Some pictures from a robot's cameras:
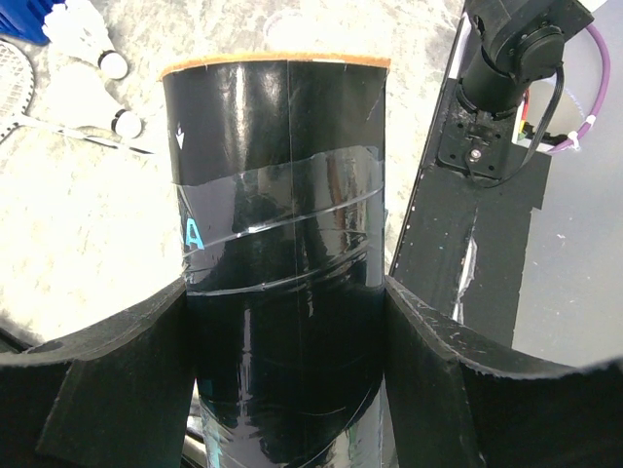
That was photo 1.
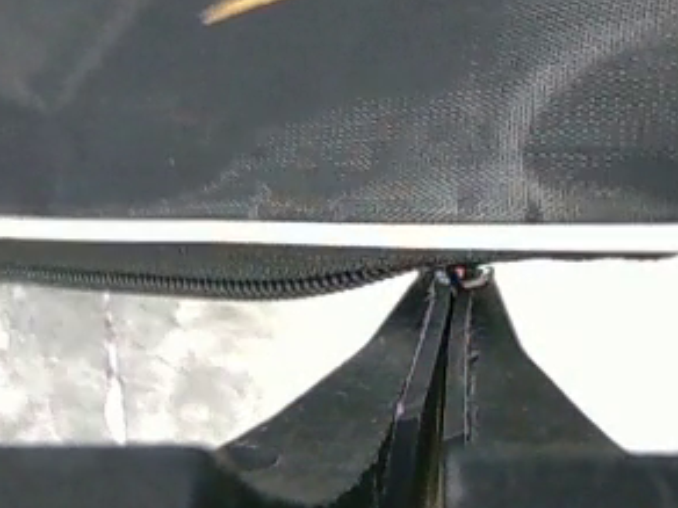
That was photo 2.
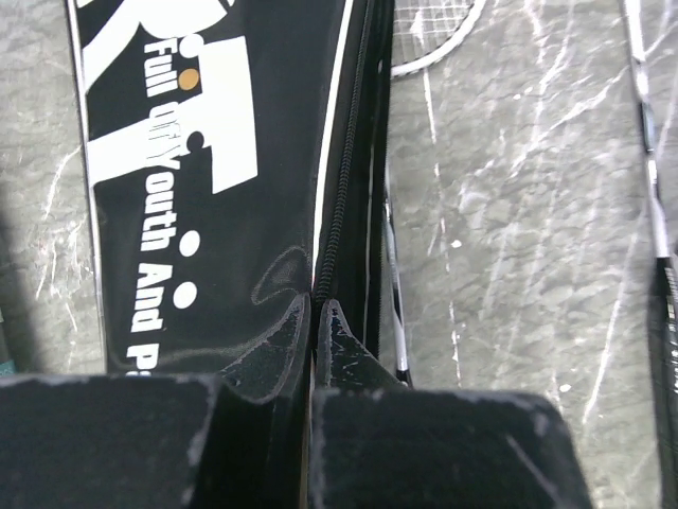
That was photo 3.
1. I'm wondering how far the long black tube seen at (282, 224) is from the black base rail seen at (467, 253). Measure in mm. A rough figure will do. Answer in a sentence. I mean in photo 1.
The direct distance between the black base rail seen at (467, 253) and the long black tube seen at (282, 224) works out to 310 mm.
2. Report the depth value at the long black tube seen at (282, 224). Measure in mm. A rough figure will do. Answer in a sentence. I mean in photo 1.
The z-distance from the camera to the long black tube seen at (282, 224) is 93 mm.
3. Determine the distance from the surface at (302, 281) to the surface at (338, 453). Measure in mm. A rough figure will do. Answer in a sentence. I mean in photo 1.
A straight line from the surface at (302, 281) to the surface at (338, 453) would be 54 mm long.
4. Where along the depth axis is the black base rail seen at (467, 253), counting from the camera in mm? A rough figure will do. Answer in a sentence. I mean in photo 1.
From the lens, the black base rail seen at (467, 253) is about 361 mm away.
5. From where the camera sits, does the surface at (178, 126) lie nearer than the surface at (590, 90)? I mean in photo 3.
Yep
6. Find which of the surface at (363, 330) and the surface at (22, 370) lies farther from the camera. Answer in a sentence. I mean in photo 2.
Comparing the surface at (363, 330) with the surface at (22, 370), the object at greater depth is the surface at (22, 370).
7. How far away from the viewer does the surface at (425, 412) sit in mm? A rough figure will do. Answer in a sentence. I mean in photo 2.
The surface at (425, 412) is at a depth of 89 mm.
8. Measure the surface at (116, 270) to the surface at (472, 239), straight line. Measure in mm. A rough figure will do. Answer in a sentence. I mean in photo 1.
The vector from the surface at (116, 270) to the surface at (472, 239) has a length of 344 mm.
